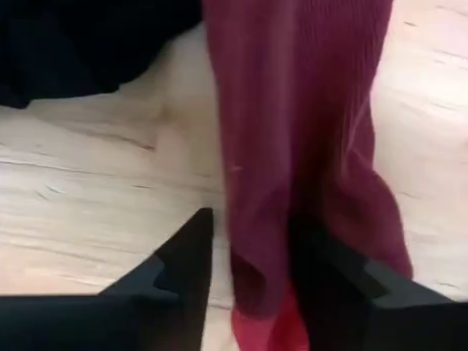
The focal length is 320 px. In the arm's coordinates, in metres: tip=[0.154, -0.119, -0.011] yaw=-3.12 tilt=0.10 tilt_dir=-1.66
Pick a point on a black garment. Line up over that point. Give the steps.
Black garment: at (5, 47)
Going straight down, the gripper lands at: (251, 227)
Offset right in the image ≈ -0.068 m
Offset up in the image ≈ 0.056 m
Image right, in the arm's axes = (cos(yaw), sin(yaw)) = (cos(-3.12), sin(-3.12)) = (-1.000, -0.022)
Image up, in the arm's axes = (-sin(yaw), cos(yaw)) = (0.022, -1.000)
Move = offset right × image right + offset up × image up = -0.068 × (-1.000, -0.022) + 0.056 × (0.022, -1.000) = (0.069, -0.055) m
Target = tip + move = (0.154, -0.119) + (0.069, -0.055) = (0.223, -0.174) m
Distance to move = √(0.069² + (-0.055)²) = 0.088 m
Already lined up (within 0.02 m)? 0.088 ≥ 0.02, so no
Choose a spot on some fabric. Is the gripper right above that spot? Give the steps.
Fabric: at (295, 38)
Going straight down, the gripper lands at: (251, 227)
Offset right in the image ≈ 0.011 m
Offset up in the image ≈ 0.060 m
Image right, in the arm's axes = (cos(yaw), sin(yaw)) = (cos(-3.12), sin(-3.12)) = (-1.000, -0.022)
Image up, in the arm's axes = (-sin(yaw), cos(yaw)) = (0.022, -1.000)
Move = offset right × image right + offset up × image up = 0.011 × (-1.000, -0.022) + 0.060 × (0.022, -1.000) = (-0.010, -0.060) m
Target = tip + move = (0.154, -0.119) + (-0.010, -0.060) = (0.144, -0.179) m
Distance to move = √((-0.010)² + (-0.060)²) = 0.061 m
Lined up (within 0.02 m)? 0.061 ≥ 0.02, so no
